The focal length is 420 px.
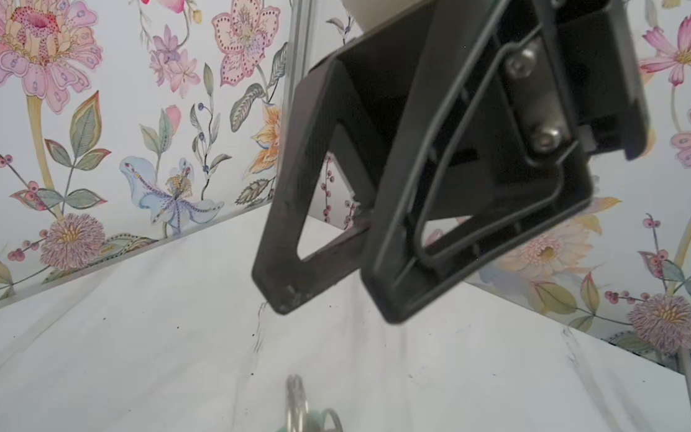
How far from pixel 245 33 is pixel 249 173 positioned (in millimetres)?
248

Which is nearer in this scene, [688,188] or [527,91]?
[527,91]

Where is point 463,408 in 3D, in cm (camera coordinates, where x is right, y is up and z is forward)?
(12.5, -19.6, 46.5)

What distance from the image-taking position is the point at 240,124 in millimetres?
787

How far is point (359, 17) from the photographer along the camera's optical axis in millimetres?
143

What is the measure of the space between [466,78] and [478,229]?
0.03 m

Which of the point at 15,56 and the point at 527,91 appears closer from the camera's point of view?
the point at 527,91

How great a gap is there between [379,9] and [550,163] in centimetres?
6.9

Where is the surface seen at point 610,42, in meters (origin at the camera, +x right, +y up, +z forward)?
(0.070, 0.043, 0.122)

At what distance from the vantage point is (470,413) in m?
0.46

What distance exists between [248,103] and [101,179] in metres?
0.31

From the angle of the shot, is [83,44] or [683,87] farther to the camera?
[683,87]

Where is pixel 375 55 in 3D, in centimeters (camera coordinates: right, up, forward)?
(0.9, 4.8, 13.8)

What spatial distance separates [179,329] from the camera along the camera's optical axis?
1.597 ft

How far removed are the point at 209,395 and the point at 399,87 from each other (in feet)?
1.23

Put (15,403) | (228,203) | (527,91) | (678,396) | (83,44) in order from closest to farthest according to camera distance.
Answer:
(527,91), (15,403), (83,44), (678,396), (228,203)

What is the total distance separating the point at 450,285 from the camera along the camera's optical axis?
0.10 meters

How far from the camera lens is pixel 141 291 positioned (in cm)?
53.7

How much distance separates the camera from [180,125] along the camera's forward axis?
664mm

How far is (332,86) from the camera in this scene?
0.14m

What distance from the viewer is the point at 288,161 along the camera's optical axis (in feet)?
0.41

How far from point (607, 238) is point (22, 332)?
0.80 metres

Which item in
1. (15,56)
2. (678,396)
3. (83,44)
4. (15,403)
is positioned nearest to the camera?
(15,403)
